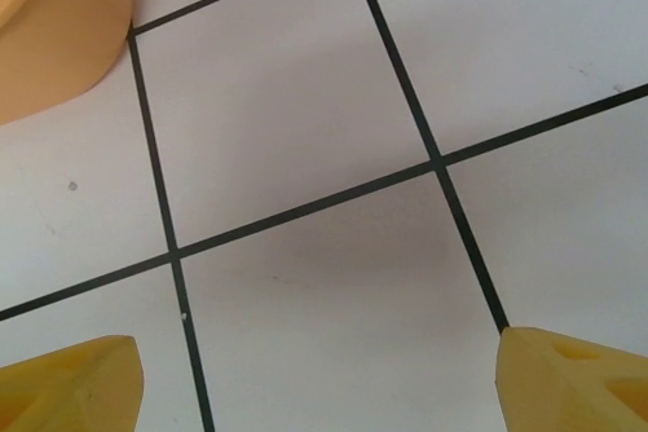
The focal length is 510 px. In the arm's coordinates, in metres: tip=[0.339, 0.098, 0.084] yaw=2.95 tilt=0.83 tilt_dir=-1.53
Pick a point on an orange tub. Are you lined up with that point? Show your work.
Orange tub: pixel (22, 64)
Going straight down, the gripper lands at: (373, 356)
Gap right in the picture ≈ -0.109 m
Gap up in the picture ≈ 0.097 m
Picture right, in the arm's axes = (cos(yaw), sin(yaw)) = (cos(2.95), sin(2.95)) = (-0.982, 0.190)
Picture up, in the arm's axes = (-sin(yaw), cos(yaw)) = (-0.190, -0.982)
Move = gap right * picture right + gap up * picture up = -0.109 * (-0.982, 0.190) + 0.097 * (-0.190, -0.982) = (0.089, -0.116) m
Goal = tip + move = (0.339, 0.098) + (0.089, -0.116) = (0.428, -0.018) m
Distance to move = sqrt(0.089^2 + (-0.116)^2) = 0.146 m
Lined up (within 0.02 m)? 0.146 >= 0.02, so no
